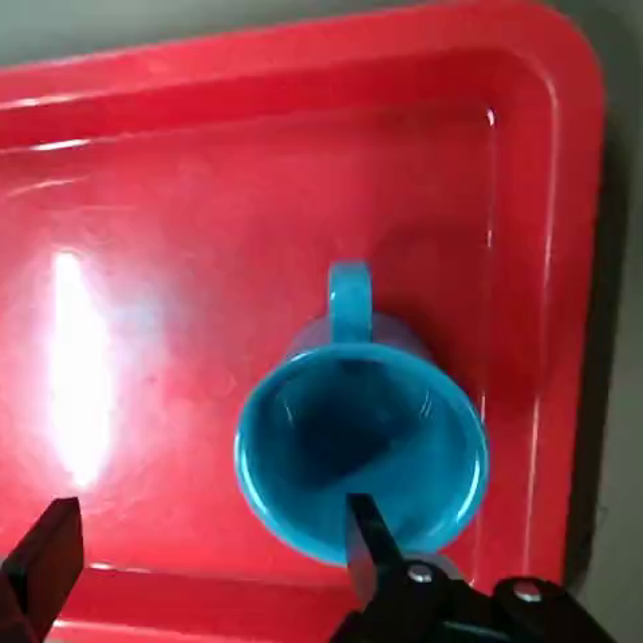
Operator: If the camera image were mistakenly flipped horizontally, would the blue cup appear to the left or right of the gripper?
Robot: Left
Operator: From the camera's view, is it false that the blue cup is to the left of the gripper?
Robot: Yes
